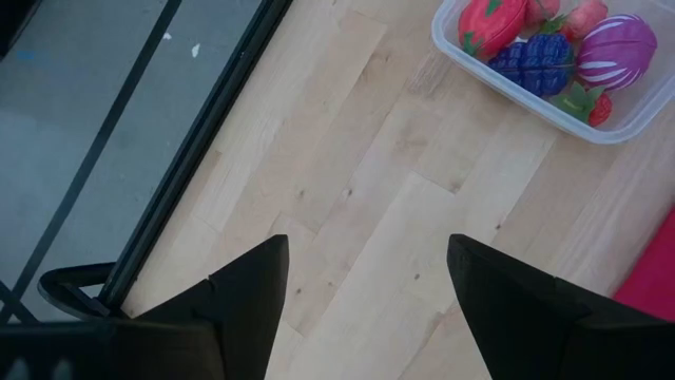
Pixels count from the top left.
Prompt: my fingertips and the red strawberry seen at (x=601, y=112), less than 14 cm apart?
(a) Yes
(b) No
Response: b

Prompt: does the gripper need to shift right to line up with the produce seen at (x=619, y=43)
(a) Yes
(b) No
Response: a

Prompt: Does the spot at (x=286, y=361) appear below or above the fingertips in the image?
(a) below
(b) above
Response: a

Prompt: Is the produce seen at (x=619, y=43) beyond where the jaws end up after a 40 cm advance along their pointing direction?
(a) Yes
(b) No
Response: b

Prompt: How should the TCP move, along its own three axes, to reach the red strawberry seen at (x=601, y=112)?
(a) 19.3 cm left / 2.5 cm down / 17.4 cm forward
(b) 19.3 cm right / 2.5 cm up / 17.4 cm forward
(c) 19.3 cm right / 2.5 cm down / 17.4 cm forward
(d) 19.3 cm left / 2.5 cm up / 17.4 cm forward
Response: b

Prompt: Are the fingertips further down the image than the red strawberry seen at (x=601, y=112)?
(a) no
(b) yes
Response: b

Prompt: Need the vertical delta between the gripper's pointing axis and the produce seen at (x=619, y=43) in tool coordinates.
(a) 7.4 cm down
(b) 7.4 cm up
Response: b

